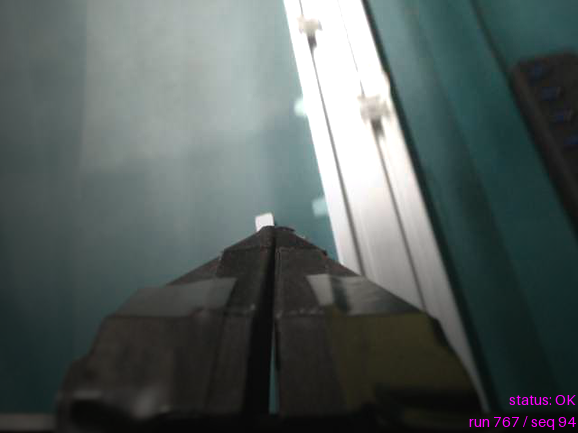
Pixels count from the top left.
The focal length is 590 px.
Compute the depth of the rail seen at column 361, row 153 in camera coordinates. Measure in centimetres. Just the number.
39.6
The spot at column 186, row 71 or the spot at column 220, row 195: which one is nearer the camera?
spot at column 220, row 195
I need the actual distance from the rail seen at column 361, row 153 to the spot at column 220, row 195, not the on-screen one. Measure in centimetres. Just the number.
10.9
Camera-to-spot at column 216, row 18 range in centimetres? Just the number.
52.4
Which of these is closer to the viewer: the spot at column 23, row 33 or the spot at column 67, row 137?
spot at column 67, row 137
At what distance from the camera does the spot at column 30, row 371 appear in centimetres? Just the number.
39.9
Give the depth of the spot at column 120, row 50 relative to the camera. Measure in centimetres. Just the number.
52.9
